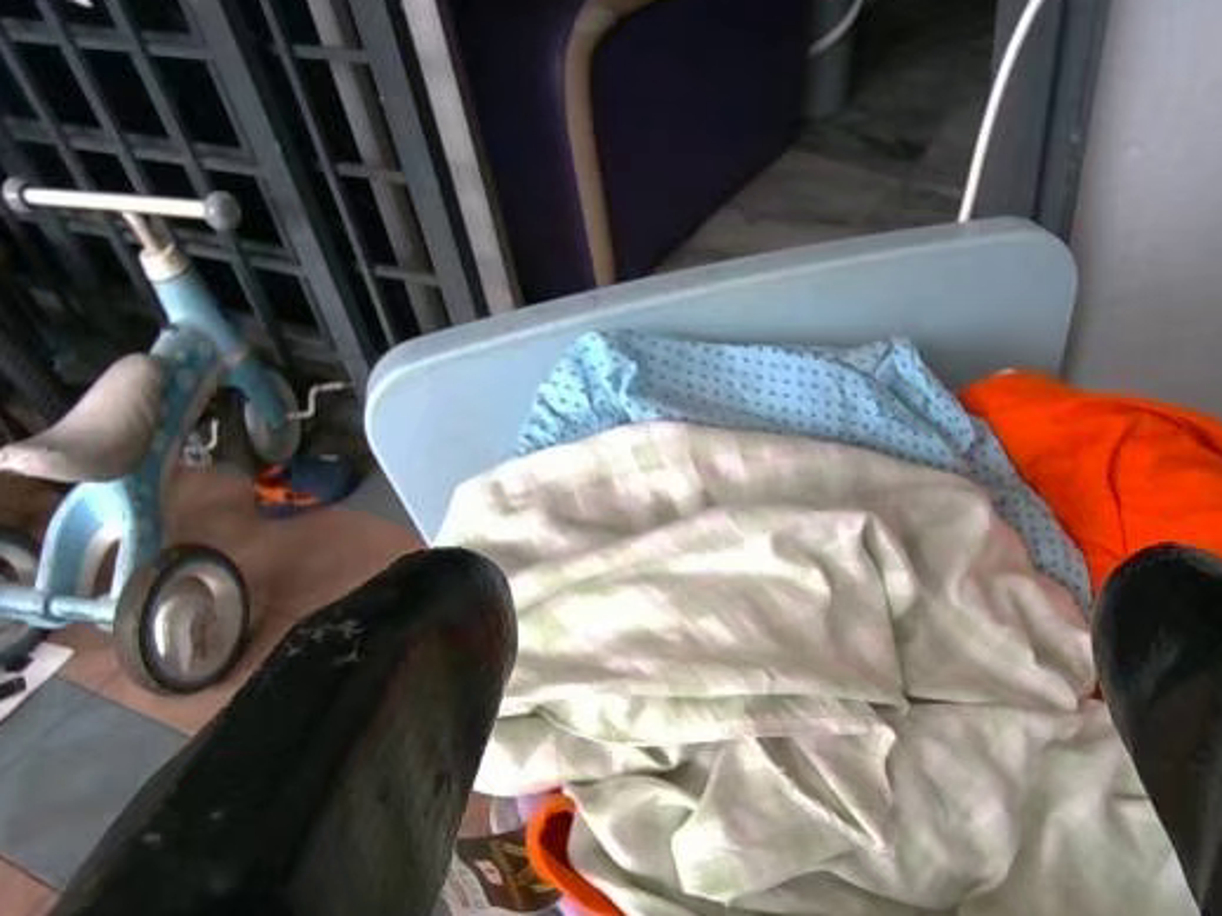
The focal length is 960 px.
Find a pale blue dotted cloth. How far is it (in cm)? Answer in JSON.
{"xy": [872, 396], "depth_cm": 45.5}
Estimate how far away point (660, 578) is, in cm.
34.6
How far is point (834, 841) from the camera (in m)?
0.311
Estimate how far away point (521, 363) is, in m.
0.455
